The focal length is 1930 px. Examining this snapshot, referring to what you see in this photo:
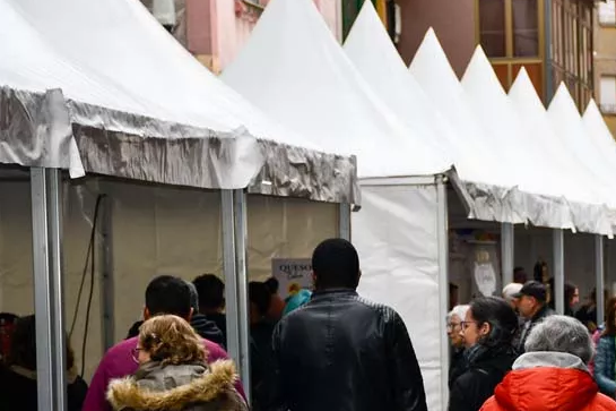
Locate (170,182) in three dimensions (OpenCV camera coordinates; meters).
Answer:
(-0.67, -0.11, 9.51)

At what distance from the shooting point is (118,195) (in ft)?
42.3

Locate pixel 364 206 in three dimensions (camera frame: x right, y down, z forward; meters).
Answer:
(0.45, 0.01, 15.38)

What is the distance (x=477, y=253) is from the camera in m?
20.2

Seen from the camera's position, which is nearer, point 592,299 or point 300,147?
point 300,147

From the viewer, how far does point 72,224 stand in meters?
12.4

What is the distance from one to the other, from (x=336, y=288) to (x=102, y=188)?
482cm

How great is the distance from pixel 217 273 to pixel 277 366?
589 cm

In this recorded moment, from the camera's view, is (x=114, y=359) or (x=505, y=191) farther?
(x=505, y=191)

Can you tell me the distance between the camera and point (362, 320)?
7.99 m

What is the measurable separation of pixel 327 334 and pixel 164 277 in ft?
2.76

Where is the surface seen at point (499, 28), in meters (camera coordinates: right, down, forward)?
(3.84, -3.54, 38.92)

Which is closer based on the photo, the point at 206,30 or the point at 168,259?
the point at 168,259

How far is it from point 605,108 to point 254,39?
140ft

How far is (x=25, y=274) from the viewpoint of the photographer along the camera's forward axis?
39.7ft

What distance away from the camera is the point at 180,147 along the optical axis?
9.63 m

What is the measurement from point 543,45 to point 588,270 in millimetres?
10581

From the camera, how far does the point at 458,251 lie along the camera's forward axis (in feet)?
71.2

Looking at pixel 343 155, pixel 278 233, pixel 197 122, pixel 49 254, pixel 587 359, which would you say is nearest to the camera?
pixel 587 359

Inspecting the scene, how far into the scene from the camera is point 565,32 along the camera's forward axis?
137 ft

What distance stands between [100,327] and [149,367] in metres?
5.40

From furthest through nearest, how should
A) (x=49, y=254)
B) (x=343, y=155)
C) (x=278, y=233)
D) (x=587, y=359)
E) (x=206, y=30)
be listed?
(x=206, y=30)
(x=278, y=233)
(x=343, y=155)
(x=49, y=254)
(x=587, y=359)

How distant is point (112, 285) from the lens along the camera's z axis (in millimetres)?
12690
